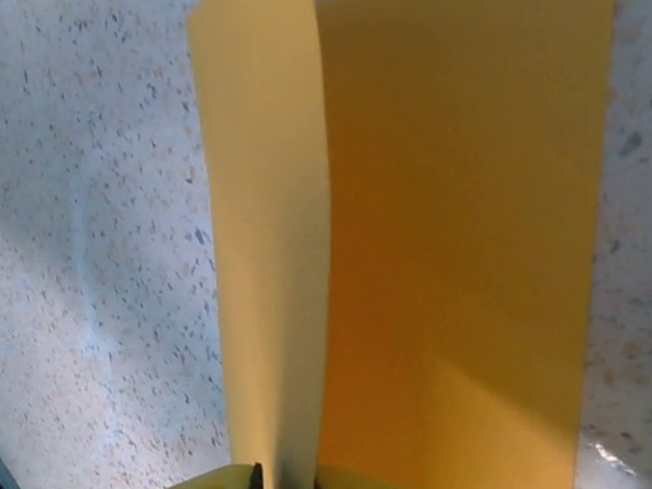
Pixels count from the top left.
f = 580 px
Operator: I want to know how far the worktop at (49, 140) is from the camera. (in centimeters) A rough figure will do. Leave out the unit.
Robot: 23
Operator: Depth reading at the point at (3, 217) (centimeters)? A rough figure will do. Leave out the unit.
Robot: 30
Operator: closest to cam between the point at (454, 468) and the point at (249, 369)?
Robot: point at (454, 468)
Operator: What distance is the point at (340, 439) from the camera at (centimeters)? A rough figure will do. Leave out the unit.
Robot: 14
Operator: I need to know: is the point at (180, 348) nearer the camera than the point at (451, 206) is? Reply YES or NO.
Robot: NO
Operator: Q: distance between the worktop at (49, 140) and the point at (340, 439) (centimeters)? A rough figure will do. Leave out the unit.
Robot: 18
